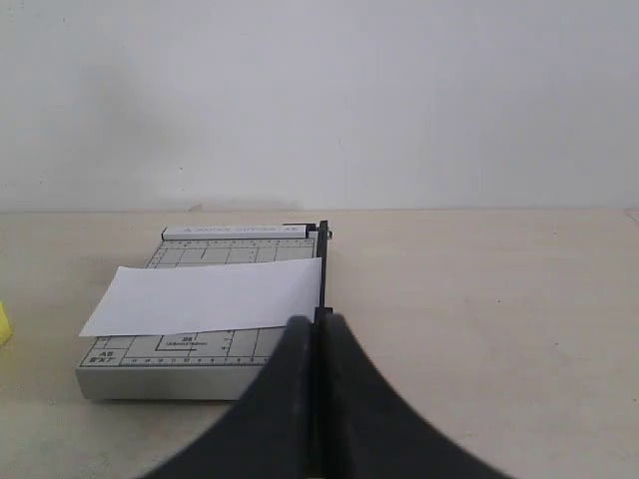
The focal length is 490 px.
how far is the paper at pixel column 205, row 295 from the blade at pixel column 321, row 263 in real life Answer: Approximately 0.120 m
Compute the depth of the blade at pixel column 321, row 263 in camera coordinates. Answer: Approximately 0.503 m
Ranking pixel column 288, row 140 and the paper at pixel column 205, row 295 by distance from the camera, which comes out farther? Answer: Pixel column 288, row 140
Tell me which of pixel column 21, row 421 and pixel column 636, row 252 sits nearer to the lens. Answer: Pixel column 21, row 421
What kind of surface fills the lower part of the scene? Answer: A pale beige tabletop
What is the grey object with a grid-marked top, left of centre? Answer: It is a paper cutter with a black arm along its right side.
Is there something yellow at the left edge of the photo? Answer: Yes, partly in view
